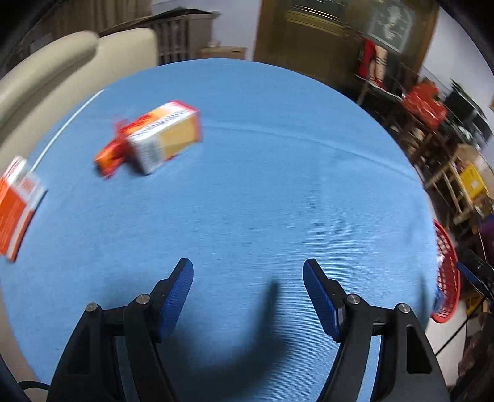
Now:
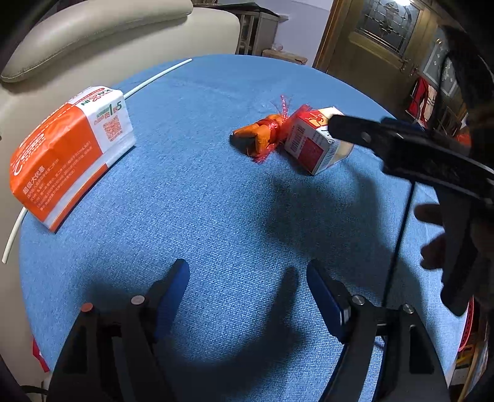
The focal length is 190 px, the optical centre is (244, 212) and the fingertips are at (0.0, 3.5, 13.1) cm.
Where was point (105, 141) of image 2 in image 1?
[26, 195]
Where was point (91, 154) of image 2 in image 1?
[20, 206]
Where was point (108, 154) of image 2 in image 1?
[30, 205]
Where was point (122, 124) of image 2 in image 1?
[32, 180]
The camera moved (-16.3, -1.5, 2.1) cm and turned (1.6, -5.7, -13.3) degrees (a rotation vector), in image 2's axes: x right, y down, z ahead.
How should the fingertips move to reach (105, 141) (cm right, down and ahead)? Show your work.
In image 1: (26, 195)
Lens distortion: too large to triangulate
Depth by eye ~ 11.9 cm
Right of the camera ~ -11.7 cm
Down from the camera ~ -5.9 cm
From the fingertips = (right, down, depth) - fingertips = (-11.7, -5.9, 11.9) - (0.0, 3.5, 13.1) = (-11.7, -9.4, -1.2) cm
Between the fingers? no
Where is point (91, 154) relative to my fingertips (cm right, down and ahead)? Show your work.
In image 1: (20, 206)
Lens distortion: too large to triangulate
Depth by eye ~ 11.1 cm
Right of the camera ~ -12.5 cm
Down from the camera ~ -4.7 cm
From the fingertips = (right, down, depth) - fingertips = (-12.5, -4.7, 11.1) - (0.0, 3.5, 13.1) = (-12.5, -8.2, -2.0) cm
Between the fingers? no
